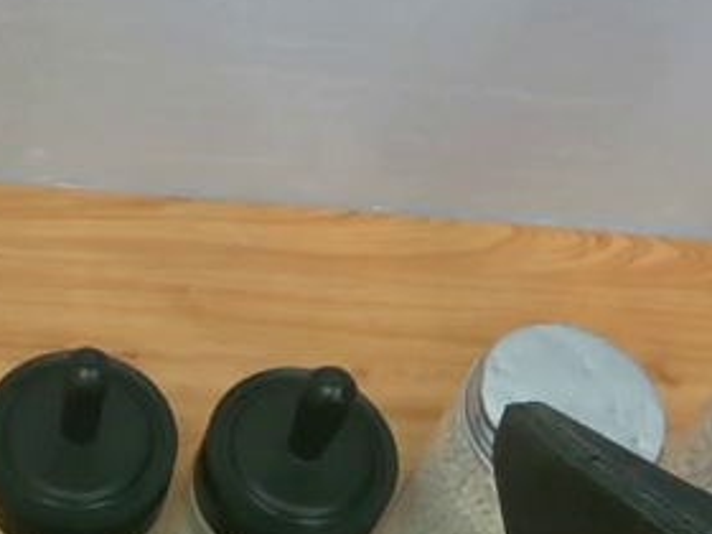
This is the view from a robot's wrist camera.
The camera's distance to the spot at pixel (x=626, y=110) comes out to 53.5 cm.
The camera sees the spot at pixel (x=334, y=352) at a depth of 50.6 cm.
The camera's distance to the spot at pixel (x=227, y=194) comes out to 54.1 cm.
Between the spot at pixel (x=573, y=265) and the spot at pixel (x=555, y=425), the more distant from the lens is the spot at pixel (x=573, y=265).
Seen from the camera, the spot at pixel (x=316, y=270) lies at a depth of 53.2 cm.
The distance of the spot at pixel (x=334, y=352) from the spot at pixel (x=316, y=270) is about 4.6 cm.
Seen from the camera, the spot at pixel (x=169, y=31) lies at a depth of 45.9 cm.
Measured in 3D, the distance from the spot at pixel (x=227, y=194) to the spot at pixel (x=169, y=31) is 10.5 cm.
